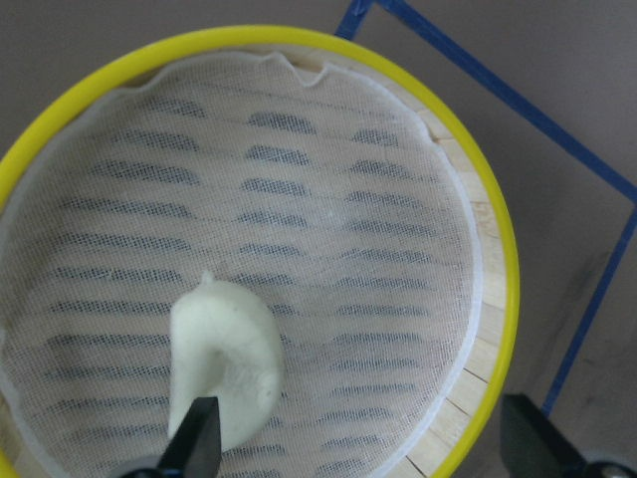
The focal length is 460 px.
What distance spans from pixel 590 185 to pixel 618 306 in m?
0.092

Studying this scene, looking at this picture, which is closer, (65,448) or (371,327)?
(65,448)

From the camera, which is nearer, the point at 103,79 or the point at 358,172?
the point at 103,79

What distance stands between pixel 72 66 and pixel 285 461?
0.678ft

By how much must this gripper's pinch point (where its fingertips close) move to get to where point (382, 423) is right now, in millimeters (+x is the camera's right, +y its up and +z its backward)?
(19, -39, -80)

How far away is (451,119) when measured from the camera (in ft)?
0.672

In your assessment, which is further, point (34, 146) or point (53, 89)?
point (53, 89)

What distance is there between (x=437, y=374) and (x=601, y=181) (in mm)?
179

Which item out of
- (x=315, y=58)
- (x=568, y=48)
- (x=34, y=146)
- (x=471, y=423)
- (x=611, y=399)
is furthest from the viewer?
(x=611, y=399)

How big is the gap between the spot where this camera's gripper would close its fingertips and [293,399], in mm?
75

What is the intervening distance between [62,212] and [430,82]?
0.192m

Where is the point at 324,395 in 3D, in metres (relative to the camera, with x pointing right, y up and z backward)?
(0.001, -0.080, -0.232)

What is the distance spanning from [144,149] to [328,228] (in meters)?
0.089

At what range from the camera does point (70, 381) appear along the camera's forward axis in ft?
0.620

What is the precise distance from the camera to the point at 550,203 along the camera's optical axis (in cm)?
29.3

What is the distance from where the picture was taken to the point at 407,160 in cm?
22.4

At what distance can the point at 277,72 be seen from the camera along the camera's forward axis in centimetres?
19.5

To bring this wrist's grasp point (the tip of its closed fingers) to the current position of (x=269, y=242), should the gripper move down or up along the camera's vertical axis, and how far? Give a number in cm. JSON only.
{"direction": "up", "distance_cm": 5.6}

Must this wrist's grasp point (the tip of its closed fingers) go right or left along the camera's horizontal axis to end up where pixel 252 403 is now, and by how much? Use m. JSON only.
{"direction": "left", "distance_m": 0.043}

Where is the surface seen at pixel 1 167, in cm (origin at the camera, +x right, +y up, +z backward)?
(-10.8, 2.4, -15.5)

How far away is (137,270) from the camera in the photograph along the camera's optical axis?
194 mm

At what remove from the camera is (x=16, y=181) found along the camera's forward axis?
15.8cm

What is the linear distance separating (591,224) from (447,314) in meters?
0.141

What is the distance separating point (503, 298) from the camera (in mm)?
221

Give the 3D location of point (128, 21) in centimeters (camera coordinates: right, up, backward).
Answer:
(-8.4, 9.4, -19.9)

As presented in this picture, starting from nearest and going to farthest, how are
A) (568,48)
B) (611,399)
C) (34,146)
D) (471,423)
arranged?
(34,146) → (471,423) → (568,48) → (611,399)

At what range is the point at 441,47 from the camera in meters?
0.253
